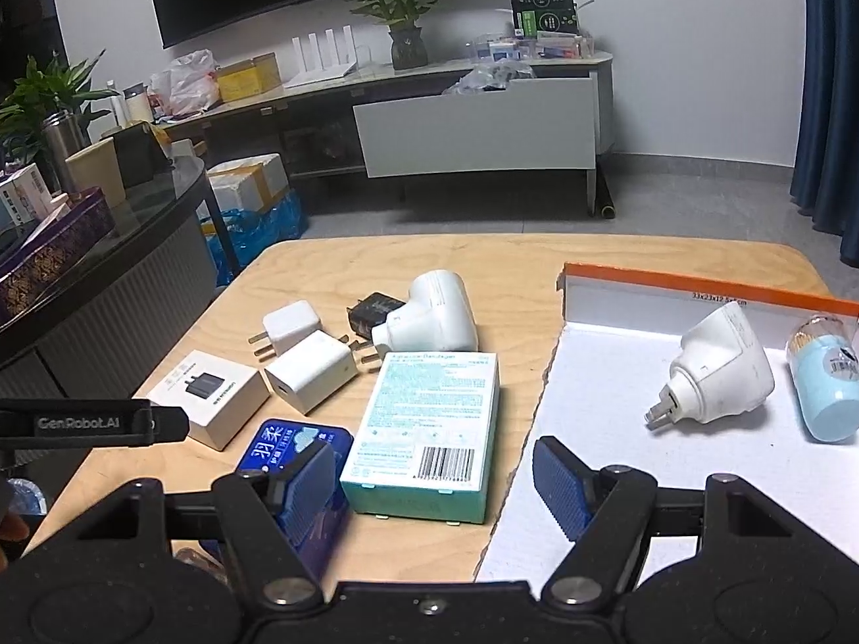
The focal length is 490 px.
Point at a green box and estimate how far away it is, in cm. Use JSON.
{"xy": [422, 429], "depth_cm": 24.8}
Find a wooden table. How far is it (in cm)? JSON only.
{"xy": [495, 258], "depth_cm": 43.8}
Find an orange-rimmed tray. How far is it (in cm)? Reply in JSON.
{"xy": [802, 495], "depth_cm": 19.8}
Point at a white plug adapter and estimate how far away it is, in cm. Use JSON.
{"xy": [723, 373], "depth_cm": 22.6}
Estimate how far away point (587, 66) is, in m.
1.044
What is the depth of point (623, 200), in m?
1.364
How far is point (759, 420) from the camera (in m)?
0.243
